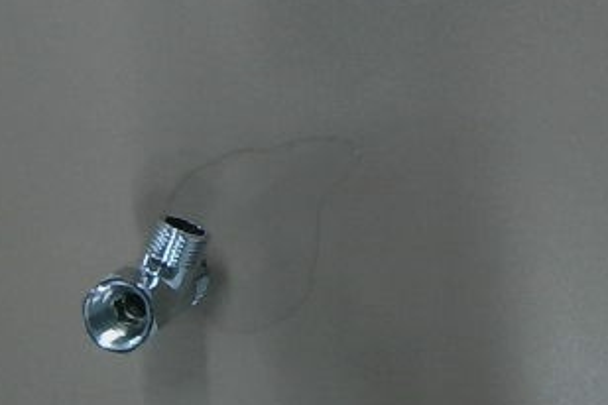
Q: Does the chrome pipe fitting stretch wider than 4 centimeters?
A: no
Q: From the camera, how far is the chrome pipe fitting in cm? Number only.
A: 29.9
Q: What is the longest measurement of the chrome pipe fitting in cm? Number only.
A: 5.0
